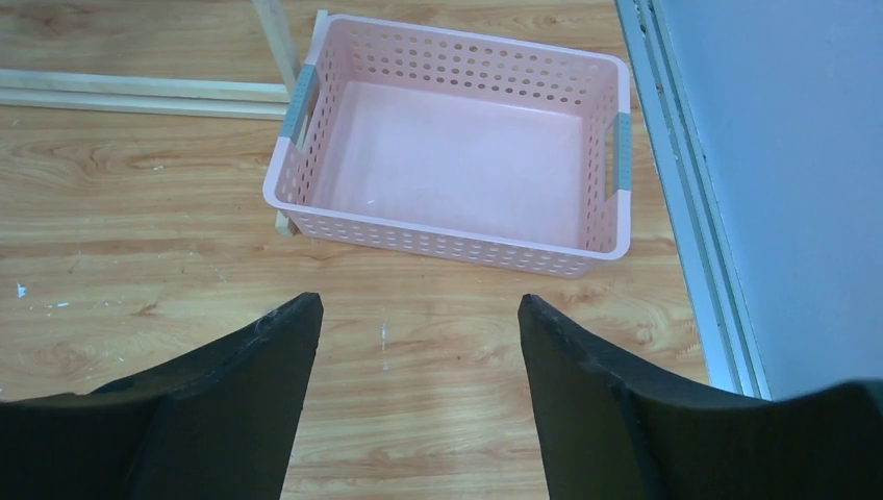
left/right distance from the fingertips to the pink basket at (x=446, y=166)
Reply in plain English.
Laterally, the pink basket at (x=446, y=166) lies away from the gripper tips by 14 millimeters right.
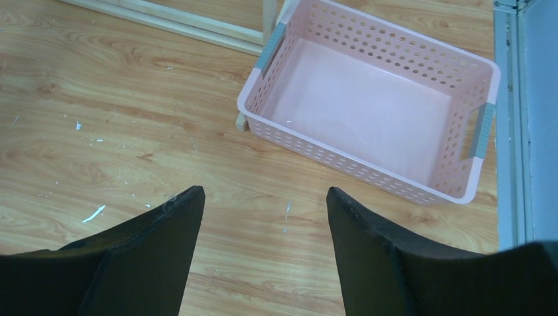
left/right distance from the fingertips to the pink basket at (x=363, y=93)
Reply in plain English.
Laterally, the pink basket at (x=363, y=93) lies away from the gripper tips by 142 millimeters right.
